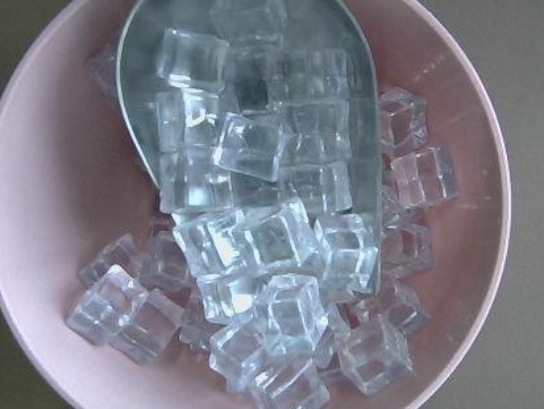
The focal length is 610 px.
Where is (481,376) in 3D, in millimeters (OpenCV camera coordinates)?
(112, 92, 320)

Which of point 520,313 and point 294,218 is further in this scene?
point 520,313

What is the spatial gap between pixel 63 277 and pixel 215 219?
0.081 metres

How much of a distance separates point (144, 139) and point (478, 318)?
5.76 inches

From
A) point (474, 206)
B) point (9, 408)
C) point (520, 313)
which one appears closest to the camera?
point (474, 206)

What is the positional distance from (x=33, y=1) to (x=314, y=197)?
0.205 meters

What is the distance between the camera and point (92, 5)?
0.236 m

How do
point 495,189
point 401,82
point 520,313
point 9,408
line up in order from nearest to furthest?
point 495,189
point 401,82
point 520,313
point 9,408

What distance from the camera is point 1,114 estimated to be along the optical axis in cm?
23.8

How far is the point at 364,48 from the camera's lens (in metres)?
0.219

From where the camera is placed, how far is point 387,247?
283mm

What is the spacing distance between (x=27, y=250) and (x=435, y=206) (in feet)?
0.578

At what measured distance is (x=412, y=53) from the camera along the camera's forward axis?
24.6 cm

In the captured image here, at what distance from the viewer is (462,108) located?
0.777 feet

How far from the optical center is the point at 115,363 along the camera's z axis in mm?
270

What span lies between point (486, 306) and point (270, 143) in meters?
0.103

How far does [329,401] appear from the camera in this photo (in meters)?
0.258

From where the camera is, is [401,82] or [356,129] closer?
[356,129]

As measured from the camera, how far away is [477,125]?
23.0cm

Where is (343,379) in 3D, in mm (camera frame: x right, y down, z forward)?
(30, 74, 259)

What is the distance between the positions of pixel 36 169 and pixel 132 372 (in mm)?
96

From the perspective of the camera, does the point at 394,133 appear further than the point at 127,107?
Yes

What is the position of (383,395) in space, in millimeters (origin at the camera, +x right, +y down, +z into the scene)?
(46, 77, 246)
